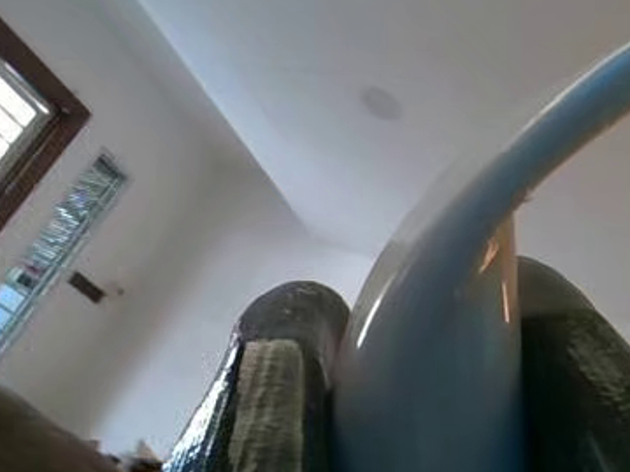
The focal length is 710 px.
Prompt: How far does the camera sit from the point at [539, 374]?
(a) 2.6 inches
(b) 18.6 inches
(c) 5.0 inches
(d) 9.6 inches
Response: a

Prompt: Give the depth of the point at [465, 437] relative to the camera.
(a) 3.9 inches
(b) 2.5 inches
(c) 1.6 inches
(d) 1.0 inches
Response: b

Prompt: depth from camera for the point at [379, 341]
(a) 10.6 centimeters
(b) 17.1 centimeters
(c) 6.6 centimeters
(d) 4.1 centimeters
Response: c

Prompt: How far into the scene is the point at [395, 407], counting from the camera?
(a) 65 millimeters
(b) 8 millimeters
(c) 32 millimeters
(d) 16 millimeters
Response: a

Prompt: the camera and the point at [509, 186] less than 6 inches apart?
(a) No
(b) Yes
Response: b

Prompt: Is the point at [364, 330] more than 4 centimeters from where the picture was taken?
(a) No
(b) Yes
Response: b

